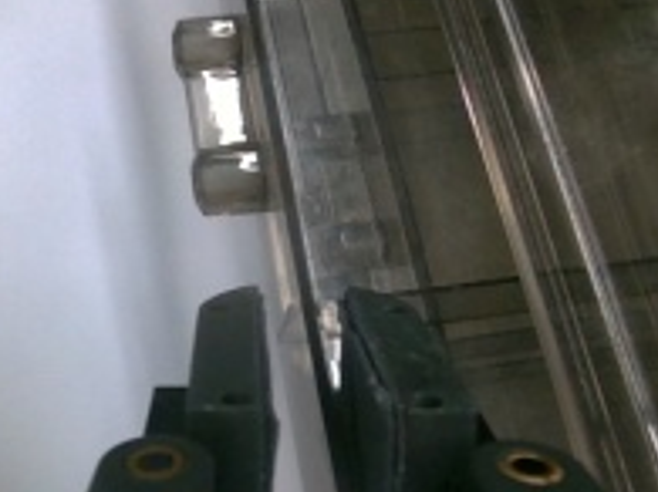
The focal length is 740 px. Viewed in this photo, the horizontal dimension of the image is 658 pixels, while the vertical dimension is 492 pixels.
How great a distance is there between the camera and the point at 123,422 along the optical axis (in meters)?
0.18

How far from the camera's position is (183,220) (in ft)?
0.67

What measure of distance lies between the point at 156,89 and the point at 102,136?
2.2cm

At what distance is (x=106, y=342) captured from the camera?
7.38 inches

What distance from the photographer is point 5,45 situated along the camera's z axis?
21.9 cm

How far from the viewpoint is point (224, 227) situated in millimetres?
206

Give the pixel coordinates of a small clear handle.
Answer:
[221, 112]

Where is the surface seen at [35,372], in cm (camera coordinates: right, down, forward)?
(-7.6, 3.3, 18.1)

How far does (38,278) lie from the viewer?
192 mm

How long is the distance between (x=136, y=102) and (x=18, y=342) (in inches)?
3.14

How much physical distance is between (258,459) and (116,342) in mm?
123

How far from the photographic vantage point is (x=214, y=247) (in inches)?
8.00

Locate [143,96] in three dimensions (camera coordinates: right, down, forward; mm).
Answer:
(-56, -45, 219)

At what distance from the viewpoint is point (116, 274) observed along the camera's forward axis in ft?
0.64

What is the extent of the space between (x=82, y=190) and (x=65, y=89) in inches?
1.37
